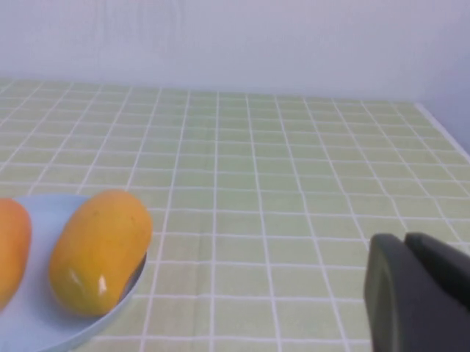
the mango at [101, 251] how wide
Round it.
7 centimetres or so.
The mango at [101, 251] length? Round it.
I'd guess 10 centimetres.
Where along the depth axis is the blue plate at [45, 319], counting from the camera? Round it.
That's 33 centimetres.
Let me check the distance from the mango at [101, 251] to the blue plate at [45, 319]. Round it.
The distance is about 7 centimetres.
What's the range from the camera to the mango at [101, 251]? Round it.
33 centimetres from the camera.
